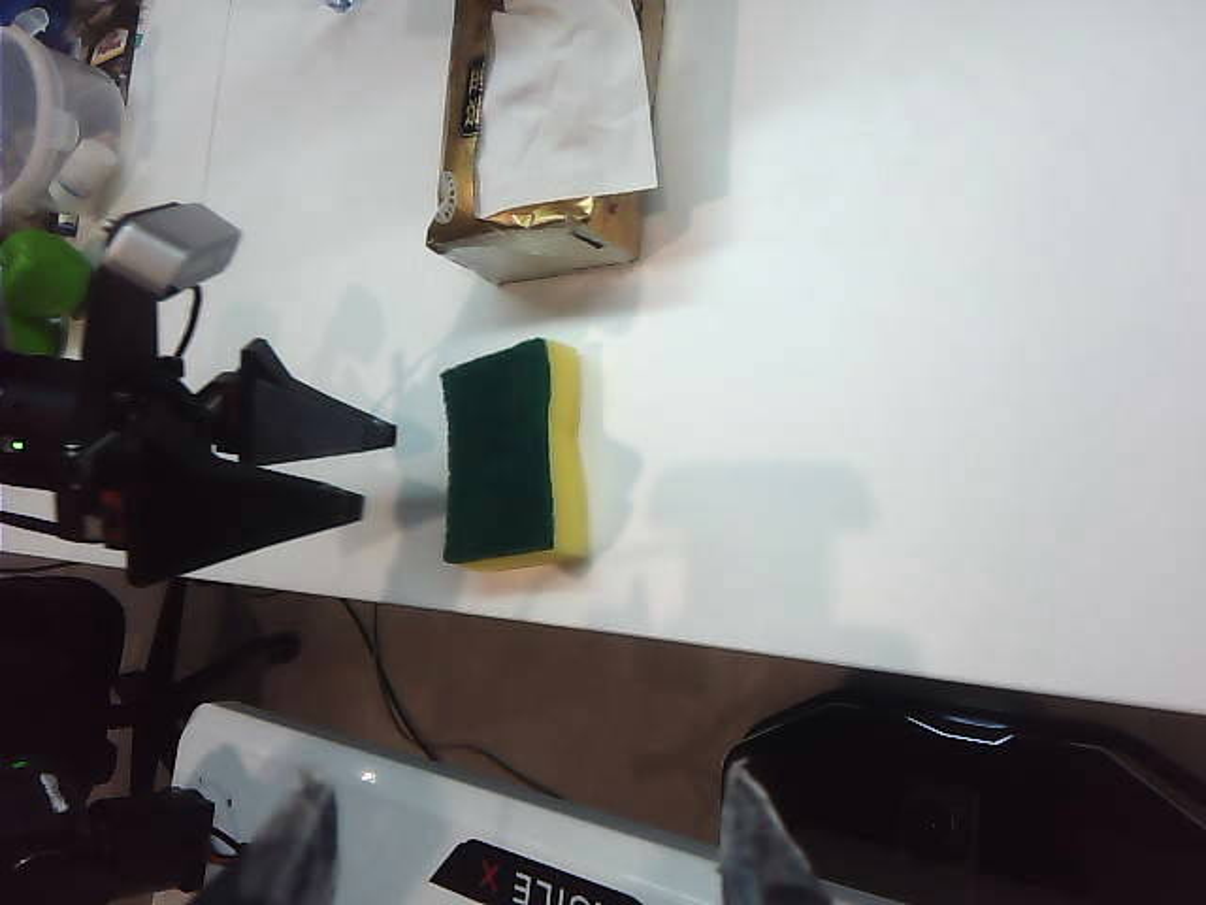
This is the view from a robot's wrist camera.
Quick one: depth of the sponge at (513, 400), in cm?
41.3cm
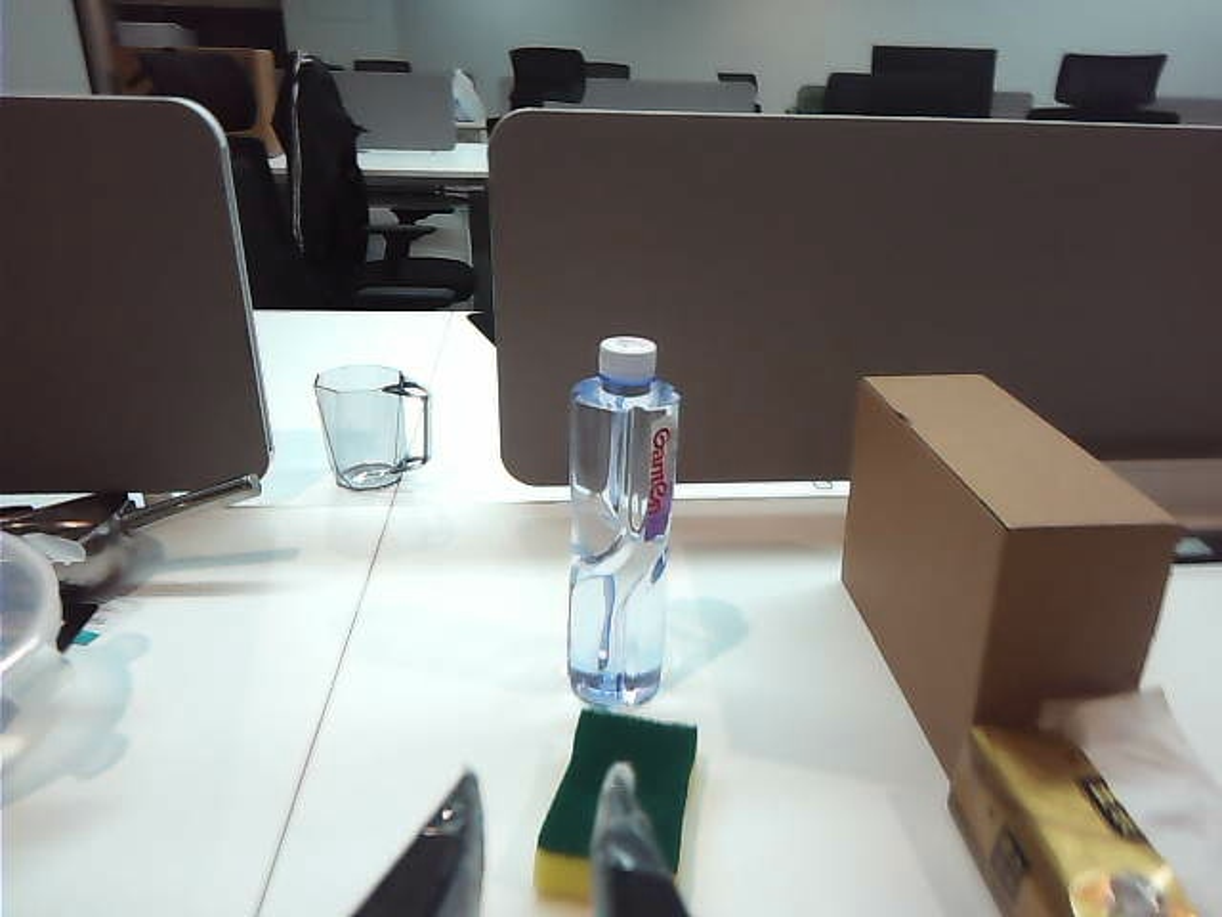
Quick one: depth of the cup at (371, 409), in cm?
79.6cm
